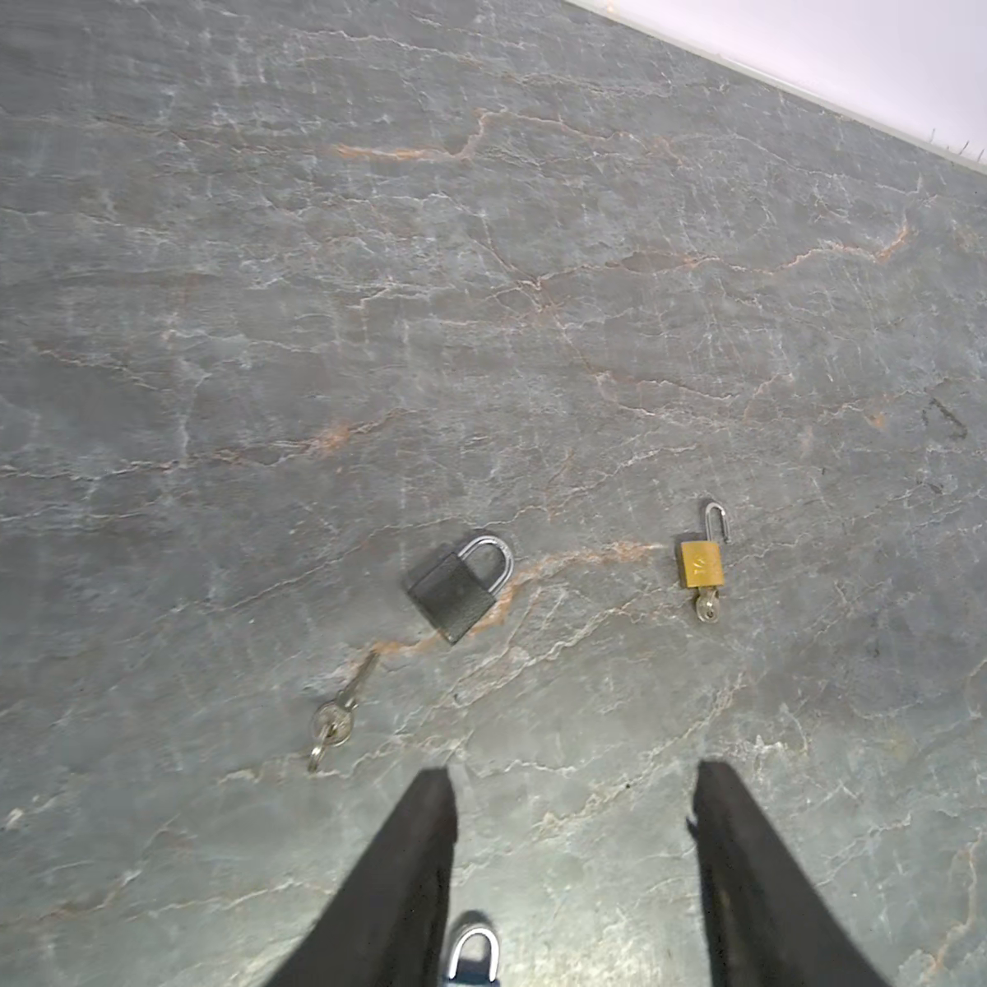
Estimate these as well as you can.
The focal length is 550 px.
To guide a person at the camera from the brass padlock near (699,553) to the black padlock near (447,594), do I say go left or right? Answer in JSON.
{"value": "left"}
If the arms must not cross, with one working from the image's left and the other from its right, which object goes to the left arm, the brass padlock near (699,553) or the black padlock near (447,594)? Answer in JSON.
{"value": "the black padlock"}
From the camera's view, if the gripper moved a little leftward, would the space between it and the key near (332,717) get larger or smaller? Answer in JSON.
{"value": "smaller"}
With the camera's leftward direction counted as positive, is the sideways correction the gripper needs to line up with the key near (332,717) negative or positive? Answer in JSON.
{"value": "positive"}
